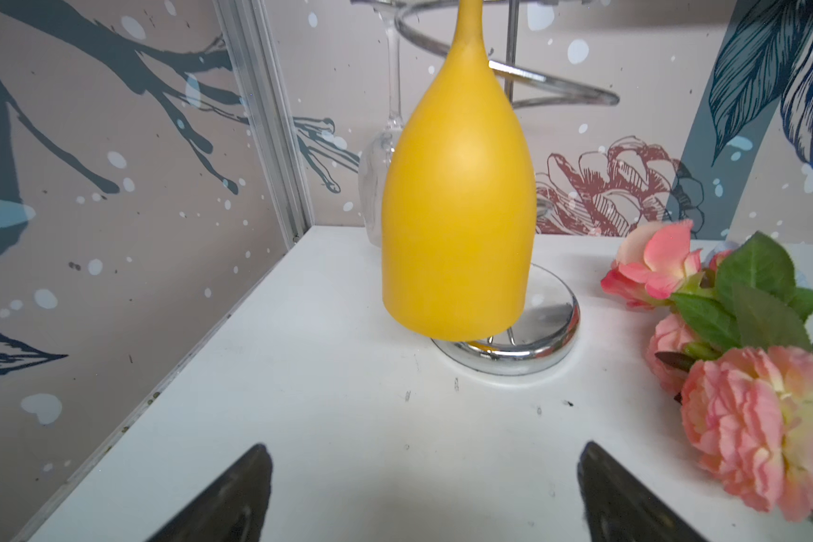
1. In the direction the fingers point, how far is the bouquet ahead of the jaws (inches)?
approximately 2.0 inches
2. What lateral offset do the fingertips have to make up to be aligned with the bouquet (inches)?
6.9 inches to the right
